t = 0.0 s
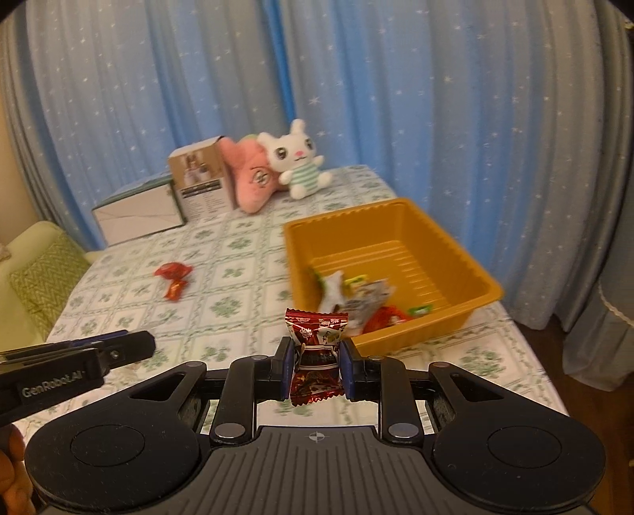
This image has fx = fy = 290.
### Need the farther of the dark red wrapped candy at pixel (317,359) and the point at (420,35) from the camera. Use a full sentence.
Between the dark red wrapped candy at pixel (317,359) and the point at (420,35), the greater distance from the camera belongs to the point at (420,35).

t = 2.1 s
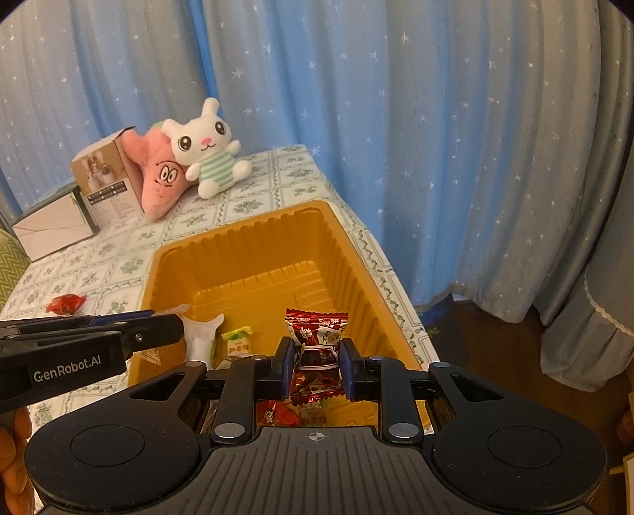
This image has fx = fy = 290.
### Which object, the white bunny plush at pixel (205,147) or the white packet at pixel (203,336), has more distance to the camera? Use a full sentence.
Between the white bunny plush at pixel (205,147) and the white packet at pixel (203,336), the greater distance from the camera belongs to the white bunny plush.

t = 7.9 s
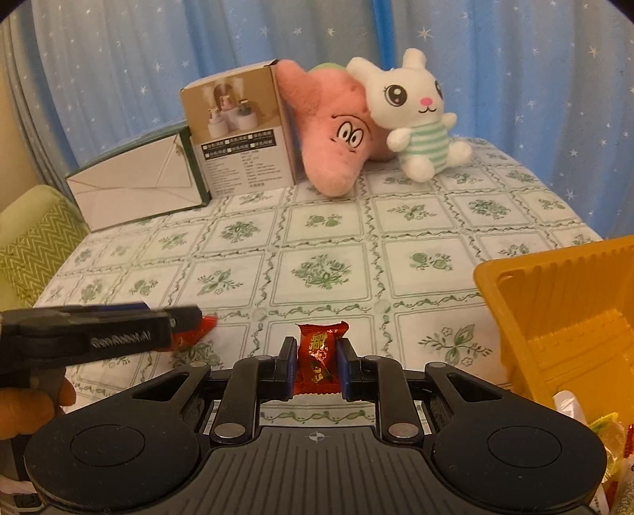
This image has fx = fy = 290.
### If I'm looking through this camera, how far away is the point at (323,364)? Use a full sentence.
In camera coordinates, the point at (323,364) has a depth of 13.0 cm.

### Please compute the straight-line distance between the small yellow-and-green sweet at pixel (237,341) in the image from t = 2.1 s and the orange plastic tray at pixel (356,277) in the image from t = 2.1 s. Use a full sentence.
From the small yellow-and-green sweet at pixel (237,341) in the image from t = 2.1 s to the orange plastic tray at pixel (356,277) in the image from t = 2.1 s it is 13.1 cm.

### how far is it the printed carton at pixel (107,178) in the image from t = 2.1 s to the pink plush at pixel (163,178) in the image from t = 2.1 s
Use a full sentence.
The printed carton at pixel (107,178) in the image from t = 2.1 s and the pink plush at pixel (163,178) in the image from t = 2.1 s sit about 13.6 cm from each other.

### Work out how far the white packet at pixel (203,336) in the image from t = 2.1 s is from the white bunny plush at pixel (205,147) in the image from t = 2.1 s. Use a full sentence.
The estimated distance from the white bunny plush at pixel (205,147) in the image from t = 2.1 s to the white packet at pixel (203,336) in the image from t = 2.1 s is 38.1 cm.

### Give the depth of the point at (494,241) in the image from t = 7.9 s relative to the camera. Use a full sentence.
The point at (494,241) in the image from t = 7.9 s has a depth from the camera of 26.6 cm.

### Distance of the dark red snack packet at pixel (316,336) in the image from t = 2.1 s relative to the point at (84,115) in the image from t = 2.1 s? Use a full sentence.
As the crow flies, the point at (84,115) in the image from t = 2.1 s to the dark red snack packet at pixel (316,336) in the image from t = 2.1 s is 106.3 cm.

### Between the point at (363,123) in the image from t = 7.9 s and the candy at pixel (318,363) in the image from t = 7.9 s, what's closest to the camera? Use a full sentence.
In the comparison between the point at (363,123) in the image from t = 7.9 s and the candy at pixel (318,363) in the image from t = 7.9 s, the closer to the camera is the candy at pixel (318,363) in the image from t = 7.9 s.

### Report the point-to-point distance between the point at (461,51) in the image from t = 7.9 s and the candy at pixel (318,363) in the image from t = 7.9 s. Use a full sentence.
The point at (461,51) in the image from t = 7.9 s and the candy at pixel (318,363) in the image from t = 7.9 s sit about 59.7 cm from each other.

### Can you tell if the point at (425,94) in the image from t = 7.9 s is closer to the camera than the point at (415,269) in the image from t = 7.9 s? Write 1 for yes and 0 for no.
0

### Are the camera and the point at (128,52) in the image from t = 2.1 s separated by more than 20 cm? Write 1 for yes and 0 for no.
1

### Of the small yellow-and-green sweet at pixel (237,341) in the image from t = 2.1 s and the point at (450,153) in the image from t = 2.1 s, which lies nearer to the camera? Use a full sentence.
For the small yellow-and-green sweet at pixel (237,341) in the image from t = 2.1 s versus the point at (450,153) in the image from t = 2.1 s, closer to the camera is the small yellow-and-green sweet at pixel (237,341) in the image from t = 2.1 s.

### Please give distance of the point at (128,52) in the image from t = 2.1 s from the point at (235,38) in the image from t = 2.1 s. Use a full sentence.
In the real scene, the point at (128,52) in the image from t = 2.1 s and the point at (235,38) in the image from t = 2.1 s are separated by 35.7 cm, point to point.

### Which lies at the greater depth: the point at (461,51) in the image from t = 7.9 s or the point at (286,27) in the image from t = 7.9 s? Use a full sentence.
When the point at (461,51) in the image from t = 7.9 s and the point at (286,27) in the image from t = 7.9 s are compared by camera distance, the farther is the point at (286,27) in the image from t = 7.9 s.

